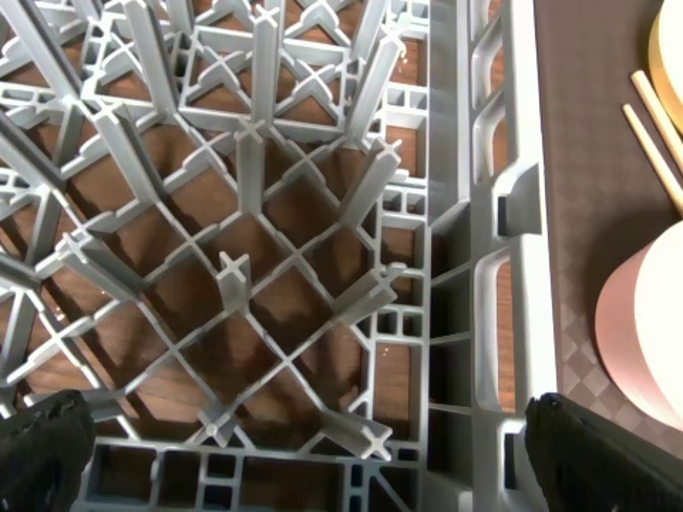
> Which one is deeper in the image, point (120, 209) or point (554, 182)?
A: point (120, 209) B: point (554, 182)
B
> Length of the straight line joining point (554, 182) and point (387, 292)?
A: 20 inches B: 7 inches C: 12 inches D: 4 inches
B
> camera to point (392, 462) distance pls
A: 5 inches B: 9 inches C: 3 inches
B
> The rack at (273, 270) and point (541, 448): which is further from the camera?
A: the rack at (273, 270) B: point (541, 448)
A
